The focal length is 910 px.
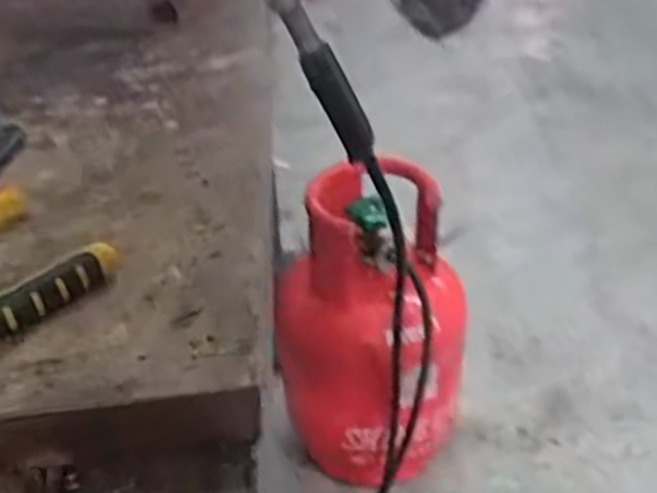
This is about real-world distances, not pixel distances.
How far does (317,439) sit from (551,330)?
511 mm

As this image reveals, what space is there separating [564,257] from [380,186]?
617mm

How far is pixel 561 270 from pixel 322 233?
0.537 metres

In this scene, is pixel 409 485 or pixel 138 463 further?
pixel 409 485

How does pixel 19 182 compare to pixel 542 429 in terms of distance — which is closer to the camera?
pixel 19 182

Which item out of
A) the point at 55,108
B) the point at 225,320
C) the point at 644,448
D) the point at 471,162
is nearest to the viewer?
the point at 225,320

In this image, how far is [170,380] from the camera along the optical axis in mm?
321

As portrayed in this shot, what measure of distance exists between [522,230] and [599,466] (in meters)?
0.504

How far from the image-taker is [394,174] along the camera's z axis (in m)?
1.136

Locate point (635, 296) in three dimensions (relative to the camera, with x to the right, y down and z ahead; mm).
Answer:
(498, 82, 1536)

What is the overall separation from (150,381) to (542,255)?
54.24 inches

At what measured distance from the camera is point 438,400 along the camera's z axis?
1179mm

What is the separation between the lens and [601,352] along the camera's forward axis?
4.859 feet

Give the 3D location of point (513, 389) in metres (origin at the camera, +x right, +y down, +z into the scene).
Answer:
(0.275, 0.216, 1.392)

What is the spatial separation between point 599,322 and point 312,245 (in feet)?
1.812

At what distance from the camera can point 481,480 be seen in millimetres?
1264

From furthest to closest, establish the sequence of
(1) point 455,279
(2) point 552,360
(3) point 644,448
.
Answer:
1. (2) point 552,360
2. (3) point 644,448
3. (1) point 455,279

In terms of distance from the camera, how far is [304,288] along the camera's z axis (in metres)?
1.246

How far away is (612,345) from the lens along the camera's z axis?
148.7 centimetres

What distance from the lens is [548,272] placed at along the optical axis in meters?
1.577

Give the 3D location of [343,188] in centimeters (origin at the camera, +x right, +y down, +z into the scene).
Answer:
(1.7, -6.9, 109.5)

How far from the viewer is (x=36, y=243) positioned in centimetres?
39.2

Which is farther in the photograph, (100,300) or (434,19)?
(100,300)
